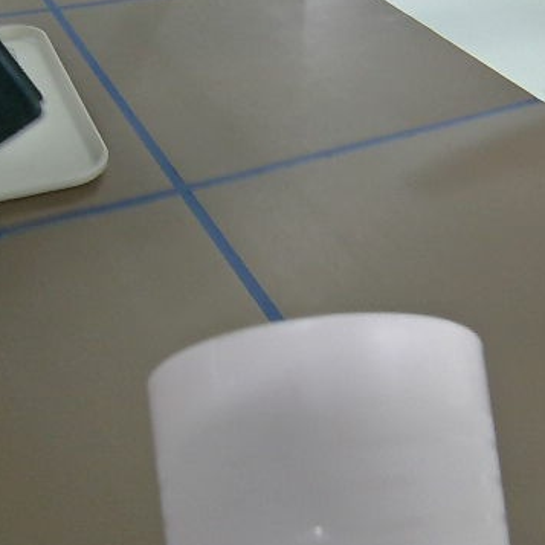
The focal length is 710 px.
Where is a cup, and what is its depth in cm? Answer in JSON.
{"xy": [328, 464], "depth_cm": 11.8}
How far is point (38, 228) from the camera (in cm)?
53.1
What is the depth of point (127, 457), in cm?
38.9
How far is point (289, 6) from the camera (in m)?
0.886
